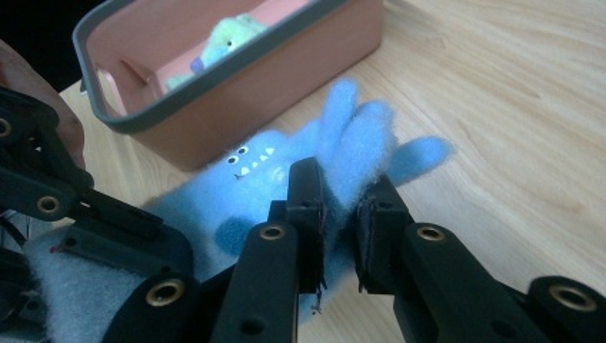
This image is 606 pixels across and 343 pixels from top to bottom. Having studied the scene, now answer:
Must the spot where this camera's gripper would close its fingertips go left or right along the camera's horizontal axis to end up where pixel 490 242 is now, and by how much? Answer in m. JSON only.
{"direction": "right", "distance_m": 0.114}

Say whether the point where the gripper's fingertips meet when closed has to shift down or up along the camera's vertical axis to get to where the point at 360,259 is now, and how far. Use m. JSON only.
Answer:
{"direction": "down", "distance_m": 0.017}

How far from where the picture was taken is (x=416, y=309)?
63 millimetres

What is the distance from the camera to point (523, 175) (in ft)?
0.710

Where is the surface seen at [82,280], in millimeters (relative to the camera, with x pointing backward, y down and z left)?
(-93, 33, 66)

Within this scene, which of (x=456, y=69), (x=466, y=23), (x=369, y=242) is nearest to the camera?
(x=369, y=242)

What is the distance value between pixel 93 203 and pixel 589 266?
9.99 inches

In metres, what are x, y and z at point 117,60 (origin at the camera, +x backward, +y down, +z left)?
(-0.340, -0.122, 0.203)

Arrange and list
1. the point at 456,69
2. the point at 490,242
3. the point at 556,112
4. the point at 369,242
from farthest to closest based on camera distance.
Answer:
the point at 456,69 > the point at 556,112 > the point at 490,242 > the point at 369,242

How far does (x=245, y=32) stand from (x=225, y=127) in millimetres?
94

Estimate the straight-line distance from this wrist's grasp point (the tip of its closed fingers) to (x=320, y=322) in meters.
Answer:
0.130

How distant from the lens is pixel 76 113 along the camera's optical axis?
387mm

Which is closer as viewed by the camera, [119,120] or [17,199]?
[17,199]

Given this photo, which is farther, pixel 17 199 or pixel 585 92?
pixel 585 92

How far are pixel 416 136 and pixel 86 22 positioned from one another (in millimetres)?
337

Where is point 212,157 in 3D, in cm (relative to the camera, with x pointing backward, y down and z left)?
(-28.8, -1.2, 8.4)

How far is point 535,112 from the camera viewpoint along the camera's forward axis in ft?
0.778

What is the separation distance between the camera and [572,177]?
0.207 meters

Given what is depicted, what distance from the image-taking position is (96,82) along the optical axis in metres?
0.262

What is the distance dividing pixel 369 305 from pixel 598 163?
0.593ft

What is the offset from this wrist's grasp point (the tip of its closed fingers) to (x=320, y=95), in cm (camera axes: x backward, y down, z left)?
(-18.7, -8.0, -0.9)

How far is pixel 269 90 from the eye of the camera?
10.49 inches

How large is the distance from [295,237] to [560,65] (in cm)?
29.8

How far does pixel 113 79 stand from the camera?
12.22 inches

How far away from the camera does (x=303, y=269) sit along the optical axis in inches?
3.09

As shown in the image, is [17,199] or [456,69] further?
[456,69]

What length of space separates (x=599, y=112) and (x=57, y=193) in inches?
12.63
